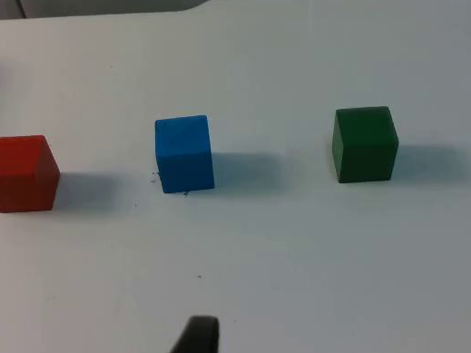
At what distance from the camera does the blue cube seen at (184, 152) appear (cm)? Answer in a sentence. In camera coordinates, the blue cube seen at (184, 152) has a depth of 48.5 centimeters.
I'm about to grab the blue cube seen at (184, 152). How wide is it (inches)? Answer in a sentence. A gripper closing on the blue cube seen at (184, 152) needs an opening of about 1.9 inches.
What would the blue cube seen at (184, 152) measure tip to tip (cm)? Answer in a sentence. In real life, the blue cube seen at (184, 152) is about 6.9 centimeters long.
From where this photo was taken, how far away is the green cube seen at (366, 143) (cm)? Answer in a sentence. The camera sees the green cube seen at (366, 143) at a depth of 48.3 centimeters.
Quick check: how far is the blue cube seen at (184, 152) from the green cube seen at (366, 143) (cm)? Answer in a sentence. The green cube seen at (366, 143) lies at a distance from the blue cube seen at (184, 152) of about 15.9 centimeters.
